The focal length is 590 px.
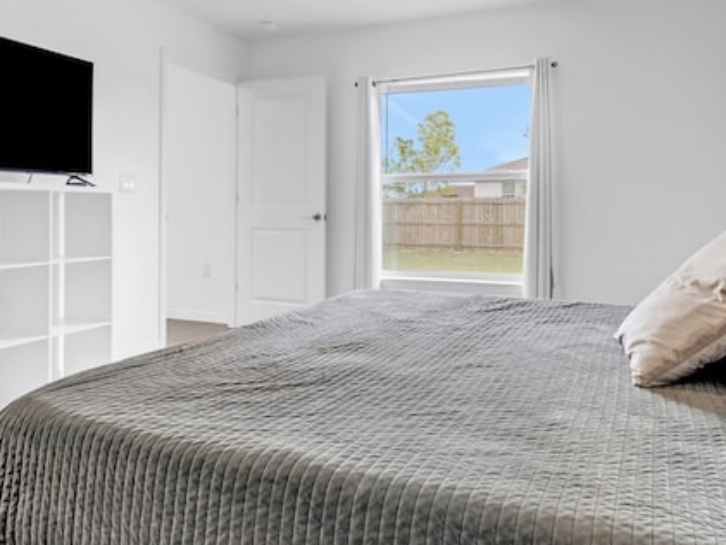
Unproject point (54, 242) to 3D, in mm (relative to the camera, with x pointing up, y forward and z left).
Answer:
(164, 3196, 1610)

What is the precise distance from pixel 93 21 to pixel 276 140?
1.57m

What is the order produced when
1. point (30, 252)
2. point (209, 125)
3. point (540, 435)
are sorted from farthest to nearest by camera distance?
point (209, 125)
point (30, 252)
point (540, 435)

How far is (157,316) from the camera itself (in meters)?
4.34

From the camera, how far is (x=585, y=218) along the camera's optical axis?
3.93m

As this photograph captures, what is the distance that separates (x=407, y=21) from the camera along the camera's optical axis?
4.33 m

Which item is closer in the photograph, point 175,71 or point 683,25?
point 683,25

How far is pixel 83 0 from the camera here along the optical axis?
3.59 m

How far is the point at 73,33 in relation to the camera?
3545mm

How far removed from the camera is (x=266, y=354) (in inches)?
62.9

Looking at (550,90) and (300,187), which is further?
(300,187)

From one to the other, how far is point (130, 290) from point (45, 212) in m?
1.04

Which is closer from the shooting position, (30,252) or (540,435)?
(540,435)

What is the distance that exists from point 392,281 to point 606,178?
1.74 meters

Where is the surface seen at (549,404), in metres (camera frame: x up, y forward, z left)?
(-0.26, 1.18, -0.37)

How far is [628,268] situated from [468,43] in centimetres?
193

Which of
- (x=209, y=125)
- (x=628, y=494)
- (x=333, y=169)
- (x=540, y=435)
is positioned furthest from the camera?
(x=209, y=125)

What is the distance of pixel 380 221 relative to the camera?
181 inches

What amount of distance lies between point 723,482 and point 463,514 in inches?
15.1

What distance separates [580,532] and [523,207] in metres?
3.68

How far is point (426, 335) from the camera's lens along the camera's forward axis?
1.83 m

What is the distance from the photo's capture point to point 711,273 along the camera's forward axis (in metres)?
1.37

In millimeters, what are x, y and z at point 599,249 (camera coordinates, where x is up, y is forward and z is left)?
(159, 3915, -1594)
